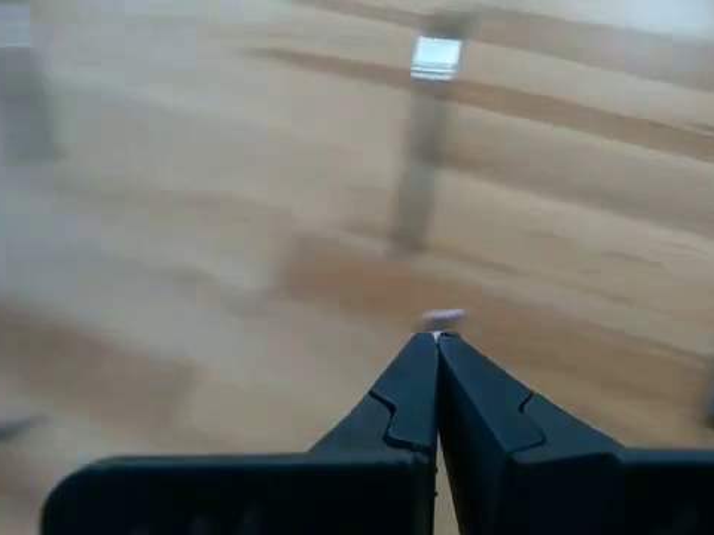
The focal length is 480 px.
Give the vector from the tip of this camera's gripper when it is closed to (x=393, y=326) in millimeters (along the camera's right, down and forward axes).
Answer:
(-1, 10, 129)

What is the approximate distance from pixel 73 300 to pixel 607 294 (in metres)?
0.273

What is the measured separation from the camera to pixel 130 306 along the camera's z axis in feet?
0.844

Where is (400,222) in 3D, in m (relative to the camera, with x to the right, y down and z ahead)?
(0.024, -0.024, 0.253)

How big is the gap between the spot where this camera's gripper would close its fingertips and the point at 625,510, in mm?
74

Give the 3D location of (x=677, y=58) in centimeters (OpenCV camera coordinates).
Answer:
(18.7, -12.2, 26.3)

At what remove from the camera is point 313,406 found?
0.230m

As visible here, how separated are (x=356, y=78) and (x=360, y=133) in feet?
0.123

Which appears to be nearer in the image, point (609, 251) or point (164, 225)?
point (609, 251)

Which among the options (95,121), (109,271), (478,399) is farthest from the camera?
(95,121)

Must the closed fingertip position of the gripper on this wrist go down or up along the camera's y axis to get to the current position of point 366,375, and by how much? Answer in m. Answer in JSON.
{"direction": "down", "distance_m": 0.033}

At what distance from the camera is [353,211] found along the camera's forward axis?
0.846 feet

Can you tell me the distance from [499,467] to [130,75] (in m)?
0.321

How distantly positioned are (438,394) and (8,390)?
0.846ft

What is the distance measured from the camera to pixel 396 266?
246mm

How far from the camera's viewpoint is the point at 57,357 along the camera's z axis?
254 mm

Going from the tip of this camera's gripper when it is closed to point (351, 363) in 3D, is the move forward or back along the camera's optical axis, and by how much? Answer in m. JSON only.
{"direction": "forward", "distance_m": 0.126}

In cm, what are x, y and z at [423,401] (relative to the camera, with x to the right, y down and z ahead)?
(1.0, 2.0, 7.0)

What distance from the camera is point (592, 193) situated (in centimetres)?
24.5

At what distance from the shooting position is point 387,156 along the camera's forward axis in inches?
10.46

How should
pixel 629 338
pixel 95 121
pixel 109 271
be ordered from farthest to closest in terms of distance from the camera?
pixel 95 121 > pixel 109 271 > pixel 629 338

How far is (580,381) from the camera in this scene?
0.218m

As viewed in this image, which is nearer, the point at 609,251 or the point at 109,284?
the point at 609,251

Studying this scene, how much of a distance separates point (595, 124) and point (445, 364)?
9.01 inches

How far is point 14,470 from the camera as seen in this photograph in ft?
0.785

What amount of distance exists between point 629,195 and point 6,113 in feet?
1.191
